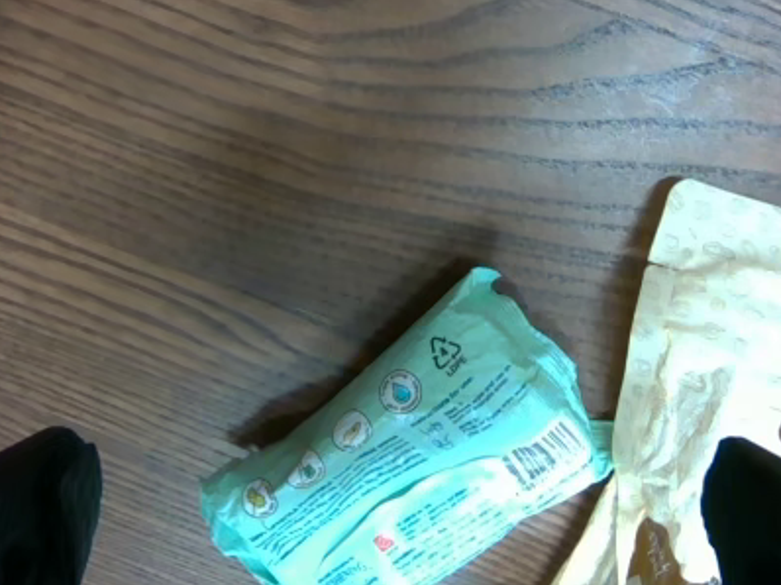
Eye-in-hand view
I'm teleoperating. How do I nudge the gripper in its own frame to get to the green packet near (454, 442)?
Right by 1.9 centimetres, down by 6.8 centimetres and forward by 7.6 centimetres.
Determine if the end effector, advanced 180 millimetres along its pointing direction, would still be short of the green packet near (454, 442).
No.
